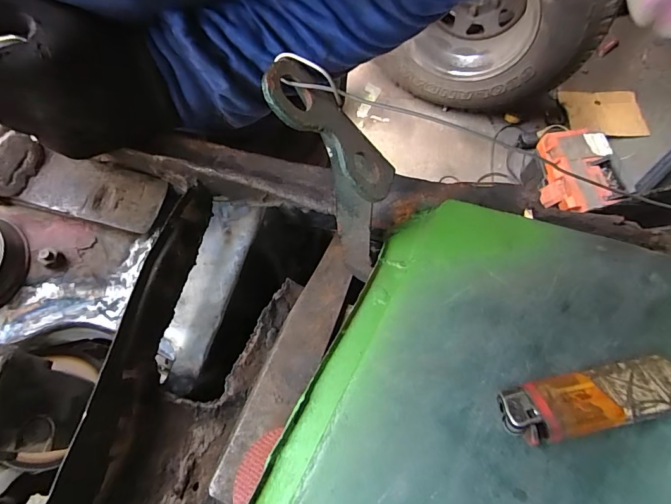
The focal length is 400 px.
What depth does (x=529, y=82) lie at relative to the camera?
48.51 inches

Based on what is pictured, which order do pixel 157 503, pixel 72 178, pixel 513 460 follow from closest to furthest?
pixel 513 460
pixel 157 503
pixel 72 178

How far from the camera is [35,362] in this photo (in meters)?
0.251

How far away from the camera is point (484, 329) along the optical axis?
0.673ft

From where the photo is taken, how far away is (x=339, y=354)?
233 millimetres

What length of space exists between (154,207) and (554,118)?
1.558 meters

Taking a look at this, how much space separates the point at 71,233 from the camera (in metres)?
0.316

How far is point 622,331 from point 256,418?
241mm

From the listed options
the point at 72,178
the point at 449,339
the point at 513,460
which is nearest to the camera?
the point at 513,460

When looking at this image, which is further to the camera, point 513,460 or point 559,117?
point 559,117

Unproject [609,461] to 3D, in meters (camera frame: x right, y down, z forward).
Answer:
(0.113, 0.086, 0.174)

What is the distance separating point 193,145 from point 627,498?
32.4cm

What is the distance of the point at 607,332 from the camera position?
20.4 centimetres

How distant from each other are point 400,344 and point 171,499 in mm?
205

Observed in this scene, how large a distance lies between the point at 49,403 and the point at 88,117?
18.5 cm

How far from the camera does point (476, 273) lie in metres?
0.219

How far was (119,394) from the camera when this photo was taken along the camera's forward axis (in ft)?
0.827

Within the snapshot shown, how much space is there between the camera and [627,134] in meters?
1.456

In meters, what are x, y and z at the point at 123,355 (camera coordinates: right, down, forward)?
(-0.136, 0.066, 0.252)

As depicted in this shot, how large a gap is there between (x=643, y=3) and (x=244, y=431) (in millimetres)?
1187

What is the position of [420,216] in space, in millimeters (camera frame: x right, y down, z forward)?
(57, -24, 279)

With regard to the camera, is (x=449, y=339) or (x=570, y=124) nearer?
(x=449, y=339)

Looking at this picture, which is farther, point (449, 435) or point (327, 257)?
point (327, 257)
